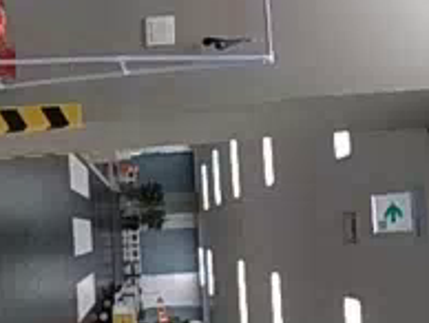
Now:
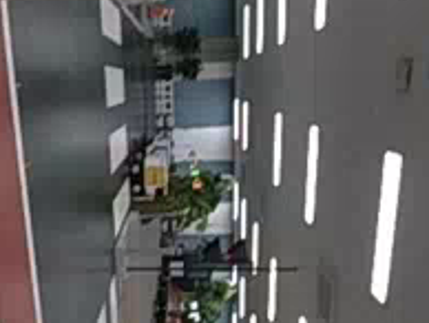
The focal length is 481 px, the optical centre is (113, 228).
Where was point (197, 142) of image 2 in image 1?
[165, 289]
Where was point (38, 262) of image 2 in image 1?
out of view
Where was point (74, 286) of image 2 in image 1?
out of view
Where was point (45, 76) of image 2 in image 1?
[13, 228]
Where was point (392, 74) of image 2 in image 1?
[339, 225]
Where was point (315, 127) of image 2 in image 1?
[276, 273]
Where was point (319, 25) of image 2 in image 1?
[269, 182]
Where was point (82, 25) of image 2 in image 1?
[52, 181]
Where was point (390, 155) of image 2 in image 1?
[348, 301]
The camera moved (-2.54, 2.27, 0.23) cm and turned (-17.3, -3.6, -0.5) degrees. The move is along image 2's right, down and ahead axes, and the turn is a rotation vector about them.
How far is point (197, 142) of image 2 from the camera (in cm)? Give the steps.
Match in image 1: (165, 289)
Lens distortion: small
Without the rotation = (165, 289) rotated by (17.3, 3.6, 0.5) degrees = (197, 143)
Parallax in y = 143 − 142 = 1 px, too small to triangulate
Depth by eye ≈ 1473.8 cm
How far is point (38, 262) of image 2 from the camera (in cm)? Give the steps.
Match in image 1: out of view, so can't triangulate
Depth by eye ≈ 350.5 cm
